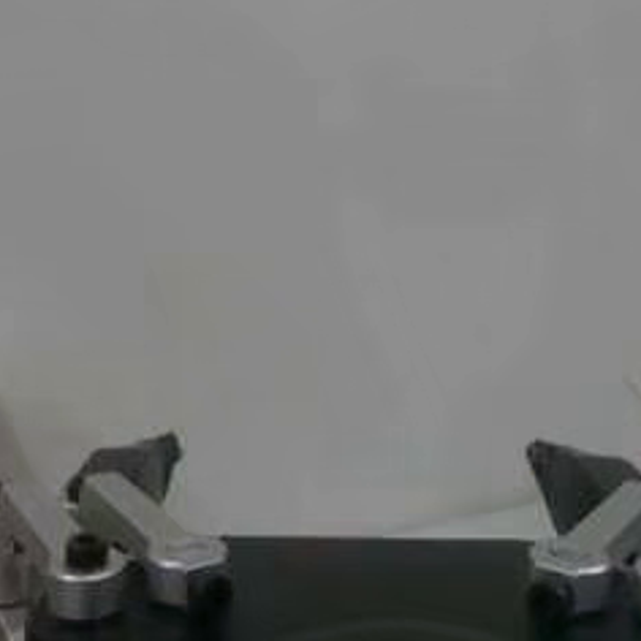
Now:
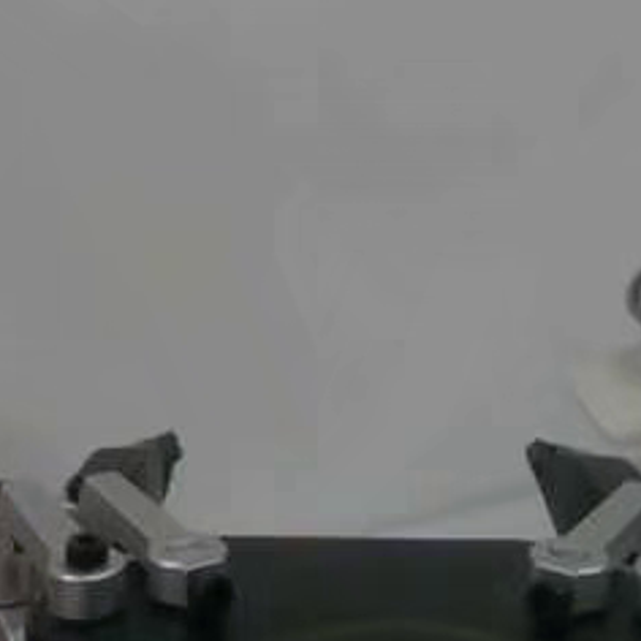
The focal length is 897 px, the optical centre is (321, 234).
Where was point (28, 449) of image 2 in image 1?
[80, 435]
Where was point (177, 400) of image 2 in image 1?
[225, 391]
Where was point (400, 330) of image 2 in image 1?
[450, 323]
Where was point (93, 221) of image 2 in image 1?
[145, 212]
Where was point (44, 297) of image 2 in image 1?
[96, 287]
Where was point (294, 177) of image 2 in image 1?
[345, 170]
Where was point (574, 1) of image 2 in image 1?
out of view
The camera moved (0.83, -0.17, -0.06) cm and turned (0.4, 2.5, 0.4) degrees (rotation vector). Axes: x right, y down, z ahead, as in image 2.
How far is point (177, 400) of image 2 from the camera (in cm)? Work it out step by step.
Same point in image 1: (225, 391)
Lens distortion: small
Without the rotation = (225, 391) rotated by (-0.4, -2.5, -0.4) degrees = (186, 399)
Parallax in x = 186 - 177 = 9 px, too small to triangulate
Depth by eye ≈ 72.1 cm
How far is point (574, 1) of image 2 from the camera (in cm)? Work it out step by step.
Same point in image 1: out of view, so can't triangulate
Depth by eye ≈ 67.4 cm
